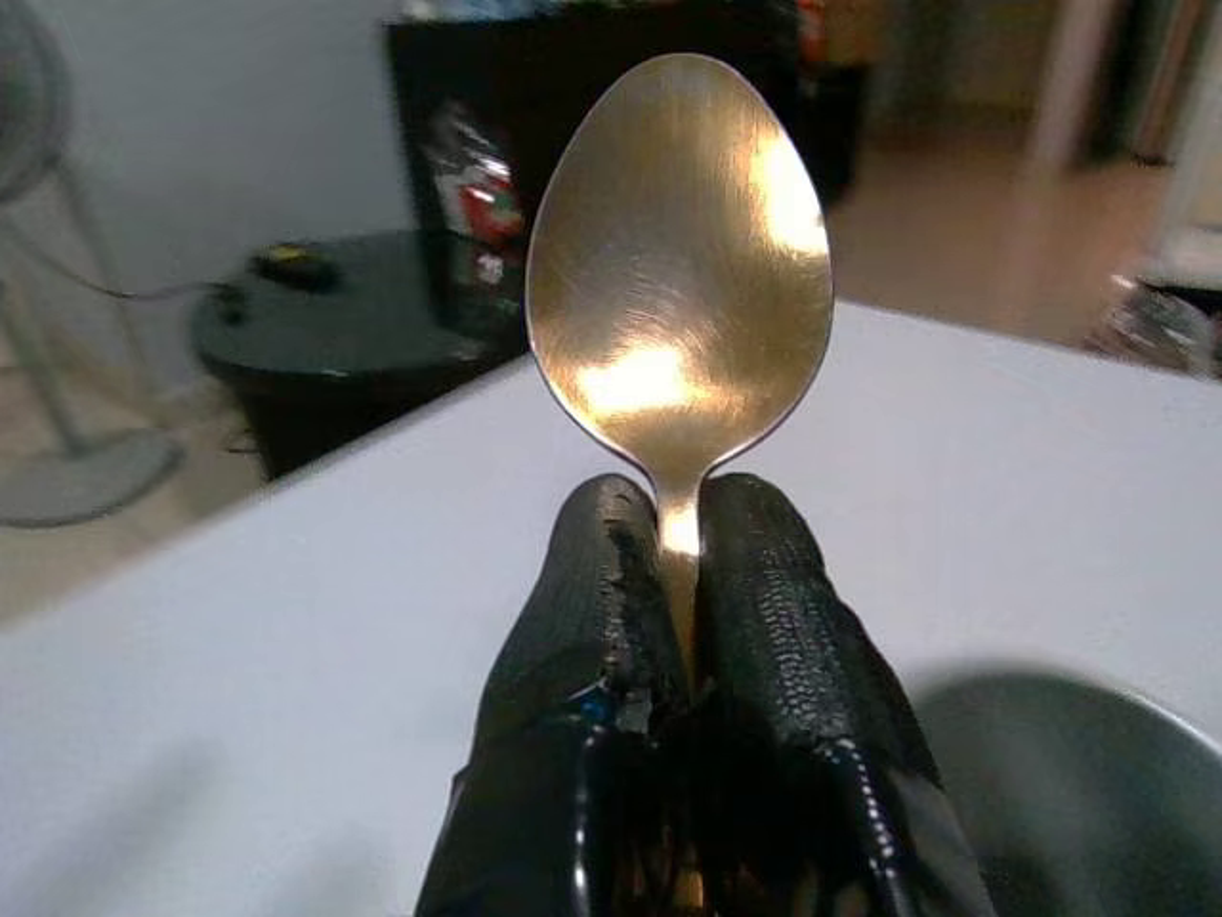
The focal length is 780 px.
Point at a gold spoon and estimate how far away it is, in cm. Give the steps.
Position in the image: (678, 268)
Opposite edges: (525, 298), (793, 408)
Span in the image = √((793 - 525)² + (408 - 298)²) = 290 px
Actual span ≈ 4.2 cm
Depth = focal length · actual span / span in the image = 780 · 4.2 / 290 = 11.3 cm
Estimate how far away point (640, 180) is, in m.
0.114
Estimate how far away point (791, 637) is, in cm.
6.4
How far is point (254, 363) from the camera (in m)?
1.044
